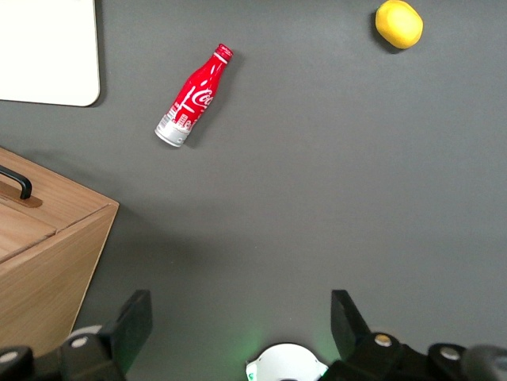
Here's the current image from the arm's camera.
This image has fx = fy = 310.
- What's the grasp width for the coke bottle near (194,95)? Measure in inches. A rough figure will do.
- approximately 2 inches
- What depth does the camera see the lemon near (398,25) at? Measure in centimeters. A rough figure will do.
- approximately 47 centimeters
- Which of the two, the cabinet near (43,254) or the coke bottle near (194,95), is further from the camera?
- the coke bottle
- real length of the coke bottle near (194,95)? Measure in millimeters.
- approximately 188 millimeters
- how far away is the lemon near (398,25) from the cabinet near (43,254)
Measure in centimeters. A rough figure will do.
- approximately 62 centimeters
